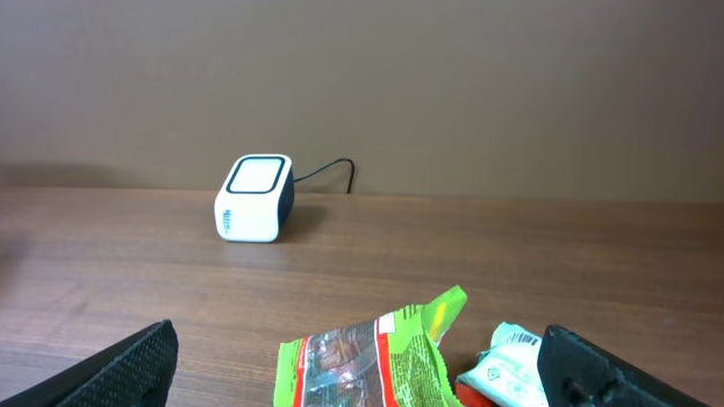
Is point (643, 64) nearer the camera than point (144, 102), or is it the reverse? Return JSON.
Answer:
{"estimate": "point (643, 64)"}
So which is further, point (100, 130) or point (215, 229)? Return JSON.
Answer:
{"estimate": "point (100, 130)"}
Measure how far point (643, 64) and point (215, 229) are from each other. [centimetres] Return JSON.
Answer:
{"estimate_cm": 62.7}
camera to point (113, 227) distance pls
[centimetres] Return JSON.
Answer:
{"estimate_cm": 56.5}
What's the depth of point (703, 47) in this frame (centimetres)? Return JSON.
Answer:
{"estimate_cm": 47.8}
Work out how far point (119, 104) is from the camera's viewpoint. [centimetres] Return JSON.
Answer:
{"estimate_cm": 64.7}
